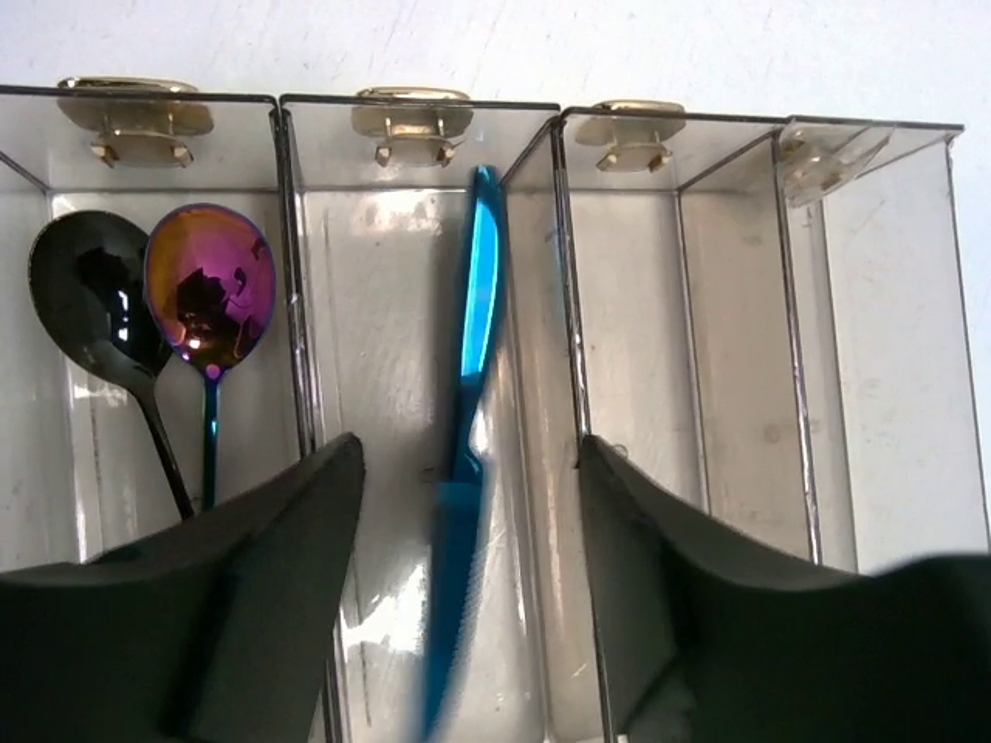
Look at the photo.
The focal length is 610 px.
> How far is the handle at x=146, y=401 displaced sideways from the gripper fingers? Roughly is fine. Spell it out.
Left: one hundred eleven millimetres
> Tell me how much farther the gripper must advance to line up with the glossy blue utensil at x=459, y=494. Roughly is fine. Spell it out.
Twenty-seven millimetres
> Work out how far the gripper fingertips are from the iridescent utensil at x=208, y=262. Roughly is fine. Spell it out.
One hundred two millimetres
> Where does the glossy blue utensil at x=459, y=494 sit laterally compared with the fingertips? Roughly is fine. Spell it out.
Left: seven millimetres
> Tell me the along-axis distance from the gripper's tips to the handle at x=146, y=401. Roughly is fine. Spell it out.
Thirty-nine millimetres
